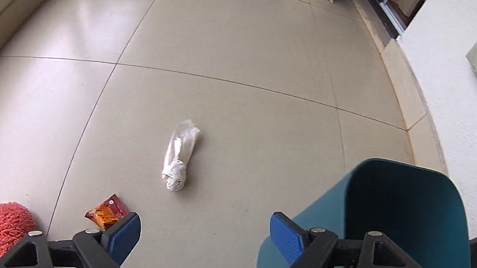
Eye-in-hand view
Down or up in the picture: which way must the white wad go to end up at the red slipper? Down.
Find the orange wrapper in the image. Is the white wad to the right or left of it? Right.
Toward the white wad: must the red slipper shift left or right in the frame? Right.
I'm curious, is the white wad narrower than 8.7cm? Yes.
Picture-wise, does getting the orange wrapper to the white wad require moving it down or up? Up.
